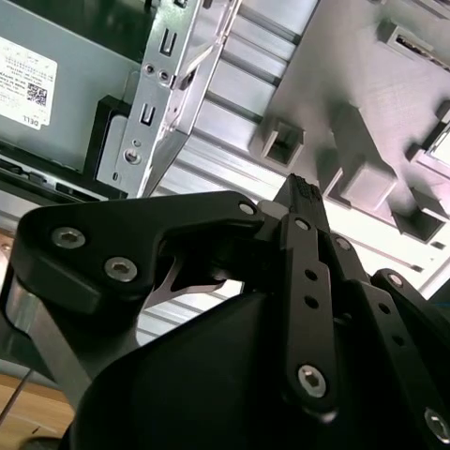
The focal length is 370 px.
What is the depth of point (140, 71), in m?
0.191
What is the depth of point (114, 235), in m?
0.081
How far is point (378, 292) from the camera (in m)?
0.102
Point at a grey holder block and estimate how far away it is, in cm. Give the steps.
Pixel: (428, 217)
Opposite edges: (406, 235), (435, 199)
Size in pixels = √((435 − 406)² + (235 − 199)²) = 46 px
True size ≈ 4.7 cm
Depth = focal length × true size ÷ size in pixels = 370 × 4.7 ÷ 46 = 37.8 cm
